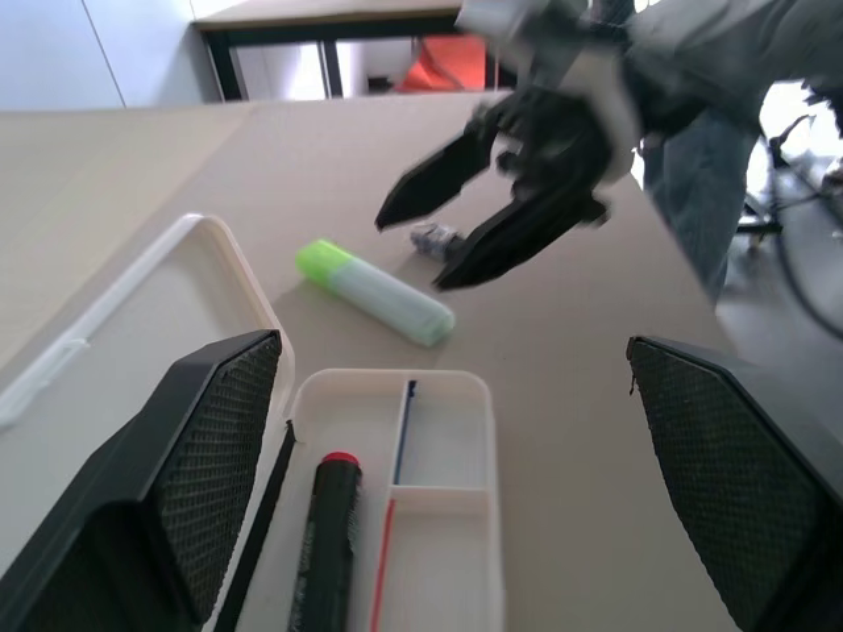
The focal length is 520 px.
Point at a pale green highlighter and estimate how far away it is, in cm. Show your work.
Pixel: (374, 290)
Opposite edges: (363, 312), (385, 272)
Size in pixels = √((385 - 363)² + (312 - 272)²) = 46 px
Actual size ≈ 2.5 cm
Depth = focal length · actual size / size in pixels = 520 · 2.5 / 46 = 28.3 cm
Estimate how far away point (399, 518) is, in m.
0.185
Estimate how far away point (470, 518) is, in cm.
18.4
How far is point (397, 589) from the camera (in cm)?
16.6
